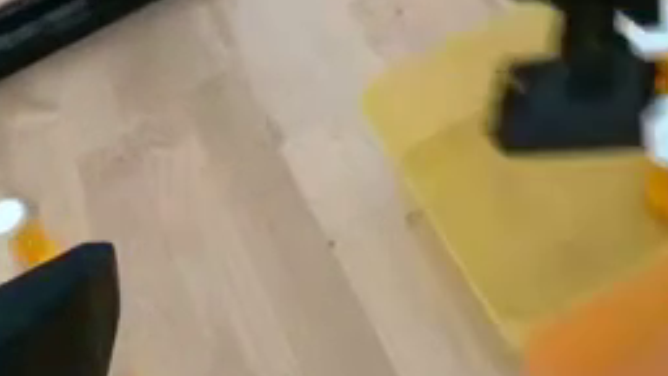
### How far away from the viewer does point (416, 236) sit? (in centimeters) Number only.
51.6

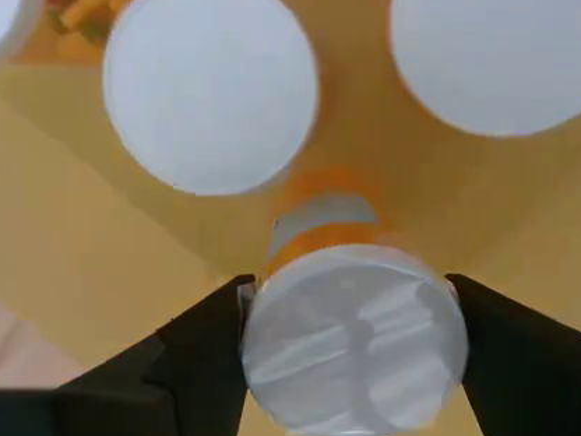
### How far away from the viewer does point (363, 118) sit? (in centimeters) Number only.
15.3

